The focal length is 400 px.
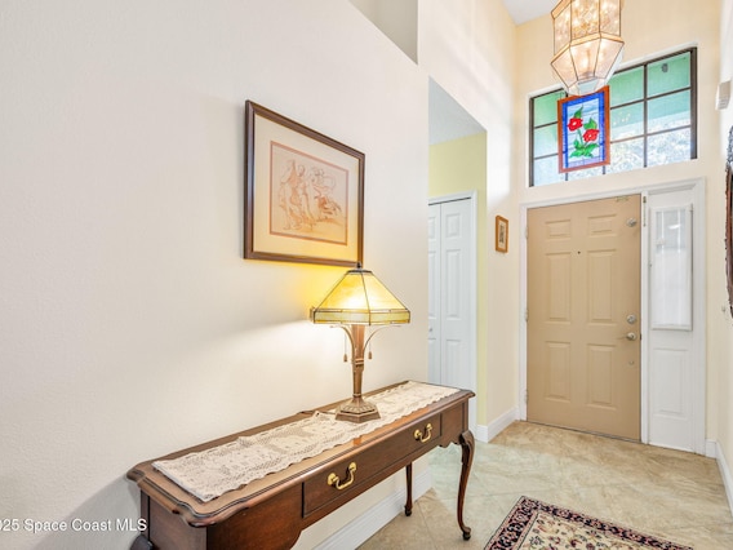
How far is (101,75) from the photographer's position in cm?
114

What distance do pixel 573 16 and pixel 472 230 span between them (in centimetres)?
166

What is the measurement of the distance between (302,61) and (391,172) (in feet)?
2.39

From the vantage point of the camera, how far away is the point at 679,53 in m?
3.06

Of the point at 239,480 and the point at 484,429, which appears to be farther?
the point at 484,429

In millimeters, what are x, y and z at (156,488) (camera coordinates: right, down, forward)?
(-539, 552, 1050)

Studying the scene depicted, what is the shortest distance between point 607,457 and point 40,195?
3.50 m

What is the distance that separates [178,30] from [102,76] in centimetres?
31

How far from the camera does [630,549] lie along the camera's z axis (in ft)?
5.97

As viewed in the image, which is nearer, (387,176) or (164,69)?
(164,69)

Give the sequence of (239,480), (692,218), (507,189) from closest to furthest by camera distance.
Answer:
(239,480)
(692,218)
(507,189)

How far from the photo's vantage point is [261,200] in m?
1.52

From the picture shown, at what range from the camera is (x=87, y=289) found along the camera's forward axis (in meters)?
1.11

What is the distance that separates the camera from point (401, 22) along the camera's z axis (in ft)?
7.98

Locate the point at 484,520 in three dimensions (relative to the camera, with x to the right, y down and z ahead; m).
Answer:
(0.64, 1.32, 2.10)

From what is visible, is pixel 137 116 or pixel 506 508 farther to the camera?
pixel 506 508

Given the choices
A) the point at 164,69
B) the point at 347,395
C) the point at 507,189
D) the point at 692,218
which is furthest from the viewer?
the point at 507,189

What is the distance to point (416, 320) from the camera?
93.8 inches

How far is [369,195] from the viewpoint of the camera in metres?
2.05

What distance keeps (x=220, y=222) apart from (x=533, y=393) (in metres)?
3.29

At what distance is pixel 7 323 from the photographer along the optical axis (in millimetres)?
985

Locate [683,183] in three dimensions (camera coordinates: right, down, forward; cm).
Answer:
(245, -70, 295)

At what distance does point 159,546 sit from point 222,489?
0.31 meters
